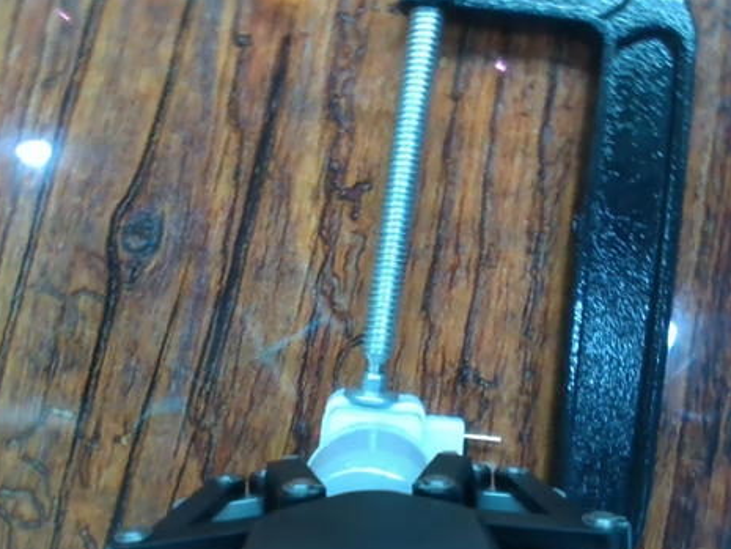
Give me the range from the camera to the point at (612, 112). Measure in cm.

Measured from the camera, the point at (612, 112) is 31.5 cm away.

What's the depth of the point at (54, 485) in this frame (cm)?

The point at (54, 485) lies at roughly 34.2 cm from the camera.

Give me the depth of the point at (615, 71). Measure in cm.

The point at (615, 71) has a depth from the camera of 31.5 cm.

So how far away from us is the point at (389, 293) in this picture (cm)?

Relative to the camera, the point at (389, 293) sits at a depth of 31.0 cm.

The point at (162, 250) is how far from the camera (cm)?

The z-distance from the camera to the point at (162, 250) is 33.9 cm.

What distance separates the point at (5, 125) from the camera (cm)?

The depth at the point at (5, 125) is 34.2 cm.

